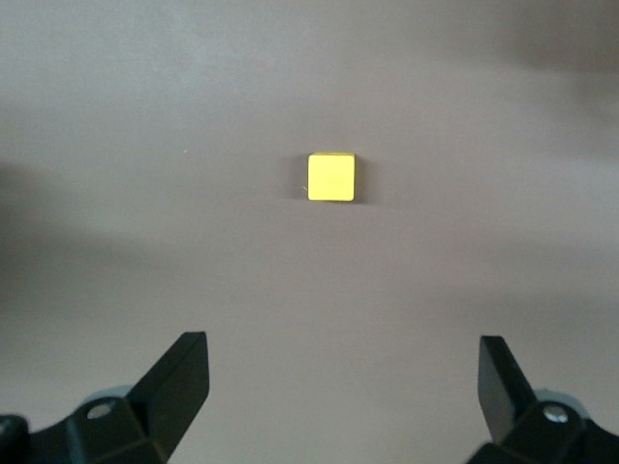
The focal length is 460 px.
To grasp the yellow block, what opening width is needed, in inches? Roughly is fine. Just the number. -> 2
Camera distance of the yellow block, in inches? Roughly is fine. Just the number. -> 20
